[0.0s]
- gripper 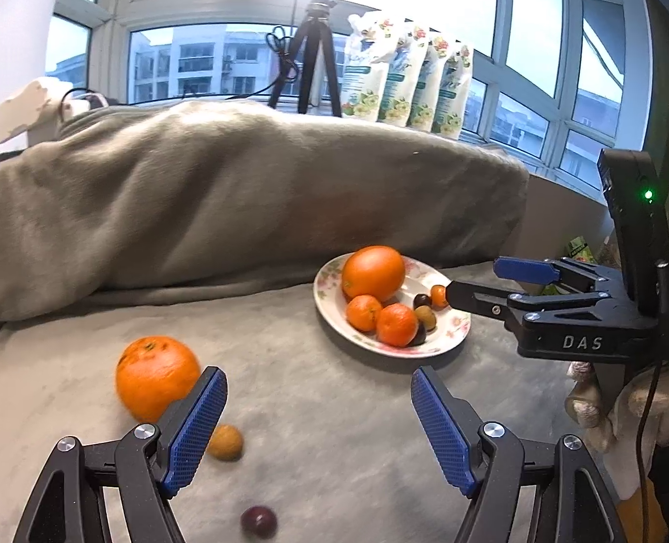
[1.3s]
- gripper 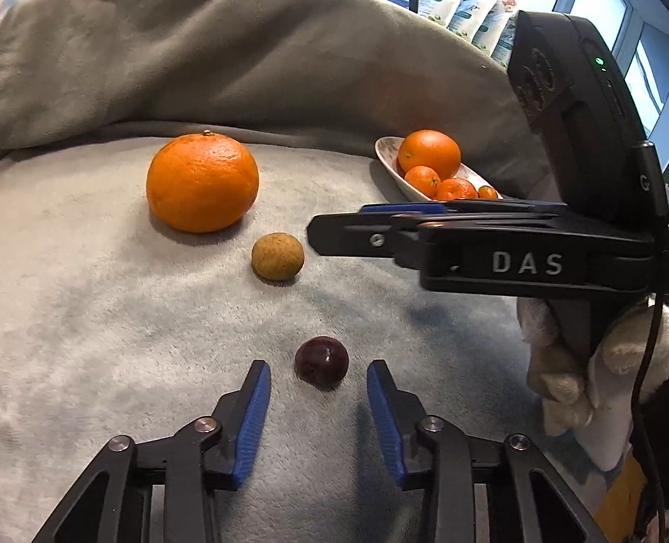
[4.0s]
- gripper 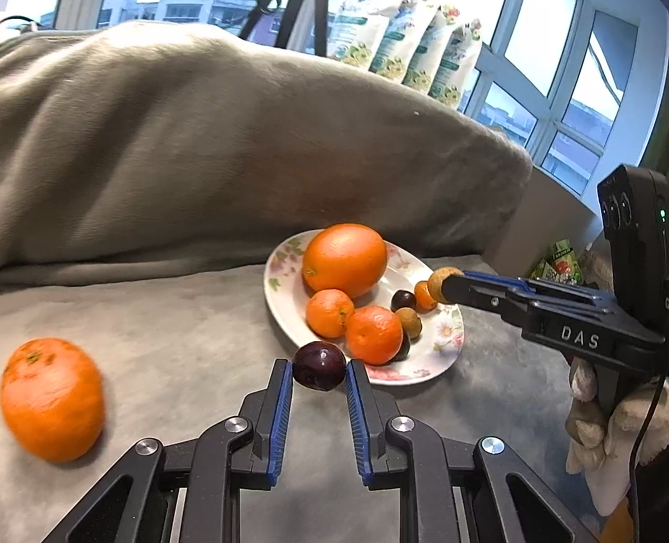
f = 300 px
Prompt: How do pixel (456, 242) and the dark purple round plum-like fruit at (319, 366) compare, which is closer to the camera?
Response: the dark purple round plum-like fruit at (319, 366)

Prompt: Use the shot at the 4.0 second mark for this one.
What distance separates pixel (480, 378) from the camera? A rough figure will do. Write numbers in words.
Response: two hundred forty-six millimetres

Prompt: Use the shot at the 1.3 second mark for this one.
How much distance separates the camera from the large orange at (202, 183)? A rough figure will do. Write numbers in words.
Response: one hundred forty-two millimetres

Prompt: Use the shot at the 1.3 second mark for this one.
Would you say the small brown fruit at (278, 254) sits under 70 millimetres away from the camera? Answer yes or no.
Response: no

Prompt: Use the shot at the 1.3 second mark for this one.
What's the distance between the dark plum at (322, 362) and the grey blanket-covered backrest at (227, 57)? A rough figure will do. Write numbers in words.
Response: two hundred seventy-one millimetres

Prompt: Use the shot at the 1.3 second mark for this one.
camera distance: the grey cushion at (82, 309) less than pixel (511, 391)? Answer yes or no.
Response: yes

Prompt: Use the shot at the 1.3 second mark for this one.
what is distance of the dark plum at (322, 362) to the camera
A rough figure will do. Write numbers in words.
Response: one hundred twenty-one millimetres

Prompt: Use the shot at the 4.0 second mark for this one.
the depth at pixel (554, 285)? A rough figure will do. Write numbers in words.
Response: one hundred seventy-three millimetres

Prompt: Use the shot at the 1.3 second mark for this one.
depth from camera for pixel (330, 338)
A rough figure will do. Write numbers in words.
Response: one hundred thirty-three millimetres

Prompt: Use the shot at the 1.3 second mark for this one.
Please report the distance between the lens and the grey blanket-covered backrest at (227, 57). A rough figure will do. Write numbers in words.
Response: two hundred ten millimetres

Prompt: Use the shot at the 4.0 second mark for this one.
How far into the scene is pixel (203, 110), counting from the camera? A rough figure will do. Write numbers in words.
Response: one hundred sixty-eight millimetres

